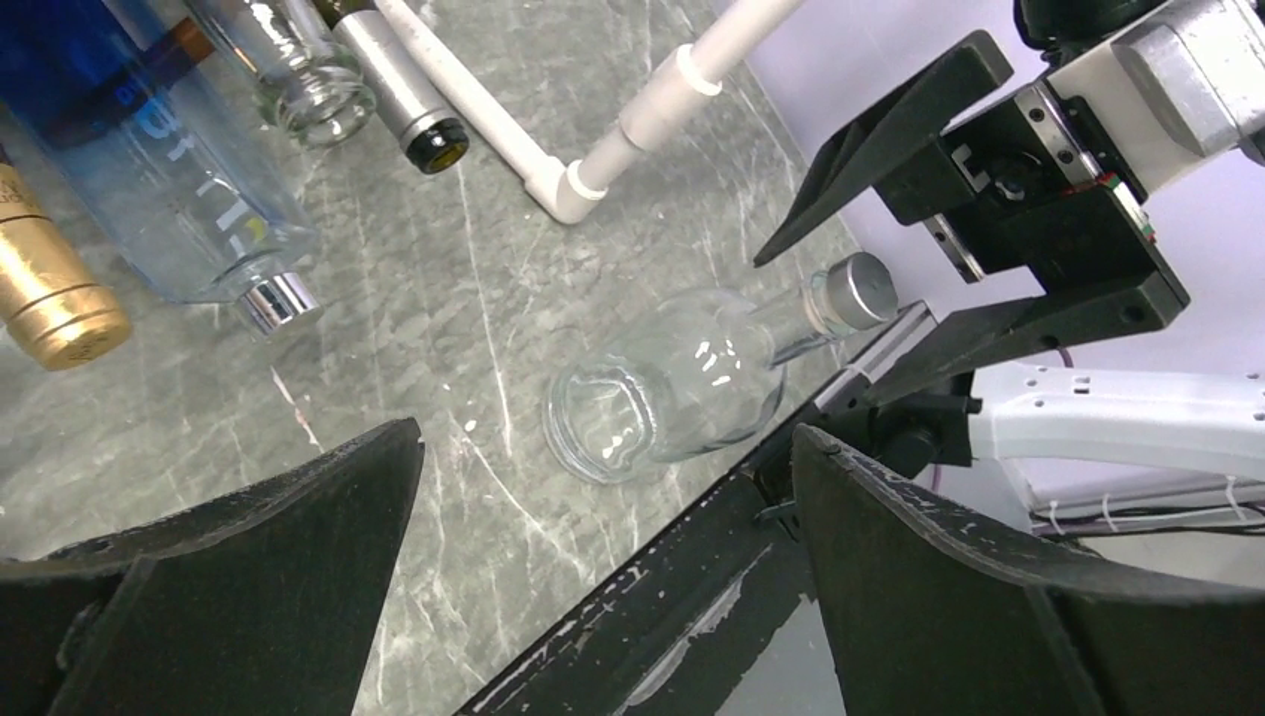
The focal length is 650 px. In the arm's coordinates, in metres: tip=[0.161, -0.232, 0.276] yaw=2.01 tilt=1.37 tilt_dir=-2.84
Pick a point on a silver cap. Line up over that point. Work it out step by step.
Silver cap: at (278, 305)
Going straight down, the gripper lands at: (350, 566)
Offset right in the picture ≈ -0.069 m
Offset up in the picture ≈ 0.099 m
Picture right, in the arm's axes = (cos(yaw), sin(yaw)) = (cos(2.01), sin(2.01)) = (-0.425, 0.905)
Picture up, in the arm's axes = (-sin(yaw), cos(yaw)) = (-0.905, -0.425)
Move = offset right × picture right + offset up × picture up = -0.069 × (-0.425, 0.905) + 0.099 × (-0.905, -0.425) = (-0.060, -0.105) m
Goal = tip + move = (0.161, -0.232) + (-0.060, -0.105) = (0.101, -0.337) m
Distance to move = √((-0.060)² + (-0.105)²) = 0.121 m
Lined up before moving (within 0.02 m)? 0.121 ≥ 0.02, so no
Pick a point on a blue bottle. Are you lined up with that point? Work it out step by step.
Blue bottle: at (178, 185)
Going straight down, the gripper lands at: (350, 566)
Offset right in the picture ≈ -0.123 m
Offset up in the picture ≈ 0.158 m
Picture right, in the arm's axes = (cos(yaw), sin(yaw)) = (cos(2.01), sin(2.01)) = (-0.425, 0.905)
Picture up, in the arm's axes = (-sin(yaw), cos(yaw)) = (-0.905, -0.425)
Move = offset right × picture right + offset up × picture up = -0.123 × (-0.425, 0.905) + 0.158 × (-0.905, -0.425) = (-0.091, -0.178) m
Goal = tip + move = (0.161, -0.232) + (-0.091, -0.178) = (0.070, -0.410) m
Distance to move = √((-0.091)² + (-0.178)²) = 0.200 m
Lined up (within 0.02 m)? 0.200 ≥ 0.02, so no
